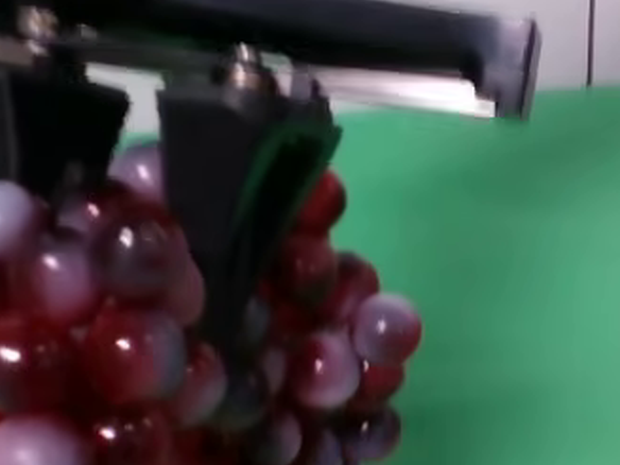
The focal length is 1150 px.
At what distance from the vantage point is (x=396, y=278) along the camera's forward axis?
1.709 feet

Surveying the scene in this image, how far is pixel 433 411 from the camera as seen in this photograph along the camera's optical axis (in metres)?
0.443

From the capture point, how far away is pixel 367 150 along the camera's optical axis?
2.029 ft

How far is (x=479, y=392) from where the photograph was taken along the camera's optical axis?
0.449 meters

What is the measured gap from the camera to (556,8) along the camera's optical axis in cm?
68.4

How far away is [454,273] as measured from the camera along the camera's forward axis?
20.44 inches

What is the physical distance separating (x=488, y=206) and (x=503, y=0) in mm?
177

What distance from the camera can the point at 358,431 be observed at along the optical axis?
288 millimetres

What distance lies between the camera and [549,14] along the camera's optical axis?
685 mm

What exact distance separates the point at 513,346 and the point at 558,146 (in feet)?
0.544

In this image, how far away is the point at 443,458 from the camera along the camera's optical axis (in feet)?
1.385

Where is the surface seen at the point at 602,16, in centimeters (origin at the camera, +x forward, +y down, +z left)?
(68.1, -12.7, -17.2)

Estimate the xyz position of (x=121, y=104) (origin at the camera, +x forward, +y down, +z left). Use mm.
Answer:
(256, -28, 41)

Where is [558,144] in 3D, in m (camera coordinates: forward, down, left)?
(0.603, -0.046, -0.130)
